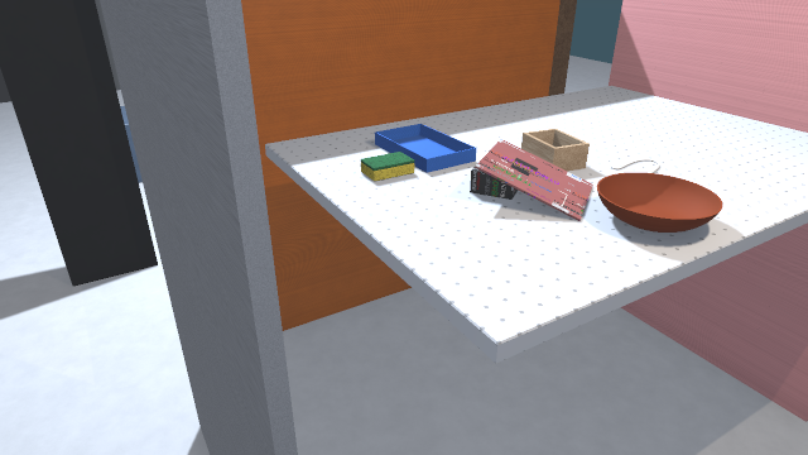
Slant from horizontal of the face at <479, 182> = 90°
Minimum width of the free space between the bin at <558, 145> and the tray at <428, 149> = 10.2 cm
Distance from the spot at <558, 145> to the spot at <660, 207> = 28.8 cm
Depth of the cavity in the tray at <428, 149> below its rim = 2.7 cm
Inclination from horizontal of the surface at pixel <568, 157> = 90°
